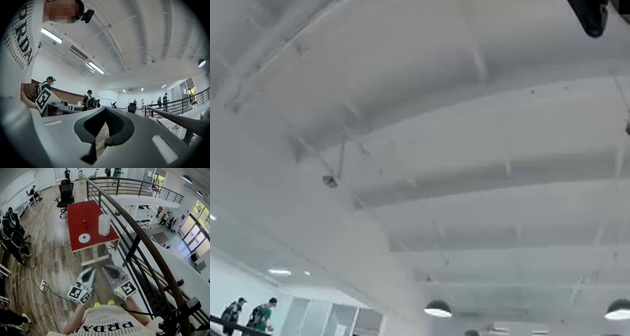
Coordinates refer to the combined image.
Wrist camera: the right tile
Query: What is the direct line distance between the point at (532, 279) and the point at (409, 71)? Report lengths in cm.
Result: 454.1 cm or so.
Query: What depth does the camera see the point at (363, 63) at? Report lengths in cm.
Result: Approximately 234.2 cm.
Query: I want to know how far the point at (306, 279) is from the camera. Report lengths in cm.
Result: Maybe 450.2 cm.
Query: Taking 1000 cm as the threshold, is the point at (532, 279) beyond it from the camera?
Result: No.
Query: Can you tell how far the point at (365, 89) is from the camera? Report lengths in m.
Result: Depth: 2.550 m.
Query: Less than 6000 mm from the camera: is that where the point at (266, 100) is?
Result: Yes.
